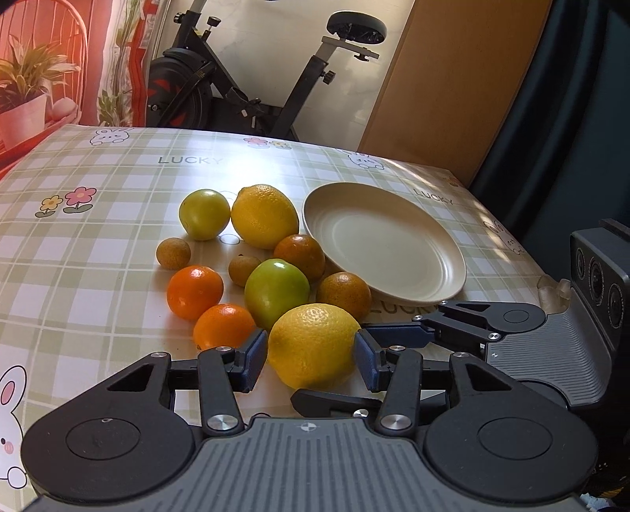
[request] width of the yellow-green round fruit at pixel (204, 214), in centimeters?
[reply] Approximately 4.6 cm
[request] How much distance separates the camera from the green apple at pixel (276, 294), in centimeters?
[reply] Approximately 19.4 cm
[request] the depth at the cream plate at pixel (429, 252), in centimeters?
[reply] Approximately 33.9 cm
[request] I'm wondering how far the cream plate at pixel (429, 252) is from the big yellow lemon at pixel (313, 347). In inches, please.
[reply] Approximately 9.7 in
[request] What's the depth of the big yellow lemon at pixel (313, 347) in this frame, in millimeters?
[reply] Approximately 148 mm
